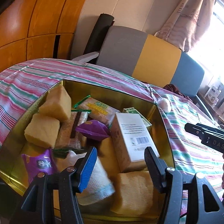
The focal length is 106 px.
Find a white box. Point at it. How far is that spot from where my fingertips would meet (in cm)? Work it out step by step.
Where the fingertips would meet: pixel (120, 148), depth ≈ 13.1 cm
White box: pixel (133, 136), depth ≈ 16.3 cm
Ahead = object depth - fingertip depth = 16.3 - 13.1 = 3.2 cm
Right of the fingertips ≈ 2.1 cm
Down from the fingertips ≈ -1.0 cm
Total distance = sqrt(ahead^2 + right^2 + down^2) = sqrt(3.2^2 + 2.1^2 + (-1.0)^2) = 4.0 cm
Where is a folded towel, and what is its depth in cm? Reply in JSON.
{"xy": [97, 181], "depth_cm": 11.1}
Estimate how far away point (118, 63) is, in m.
0.898
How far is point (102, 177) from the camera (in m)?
0.119
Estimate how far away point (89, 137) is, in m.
0.173
